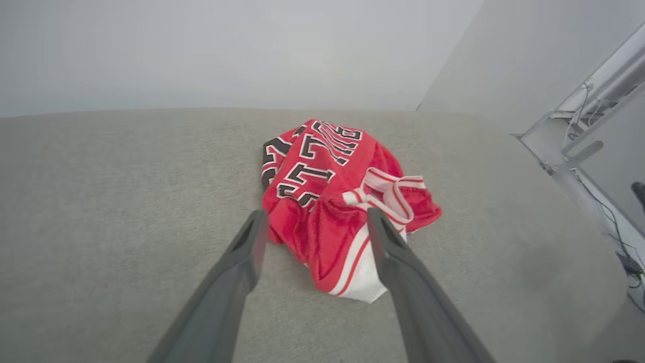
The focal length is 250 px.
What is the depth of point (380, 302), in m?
0.26
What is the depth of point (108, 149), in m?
0.31
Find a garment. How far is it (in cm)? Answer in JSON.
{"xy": [332, 196], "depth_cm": 21.9}
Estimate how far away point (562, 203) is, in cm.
46.4
